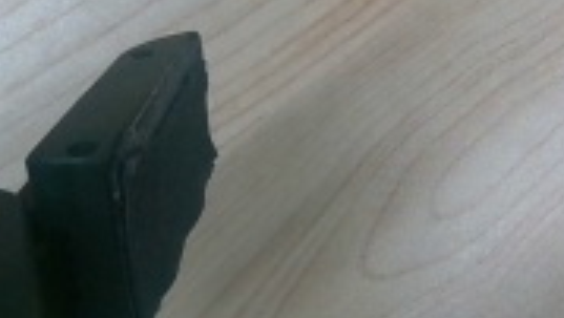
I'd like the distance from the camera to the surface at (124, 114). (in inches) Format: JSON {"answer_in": 3}
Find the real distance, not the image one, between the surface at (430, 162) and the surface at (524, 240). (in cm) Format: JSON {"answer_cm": 3}
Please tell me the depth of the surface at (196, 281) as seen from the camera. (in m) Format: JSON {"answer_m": 0.16}
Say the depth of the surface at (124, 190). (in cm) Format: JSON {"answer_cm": 8}
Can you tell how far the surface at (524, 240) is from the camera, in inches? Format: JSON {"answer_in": 7}
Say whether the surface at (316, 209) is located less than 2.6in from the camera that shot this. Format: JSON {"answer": false}
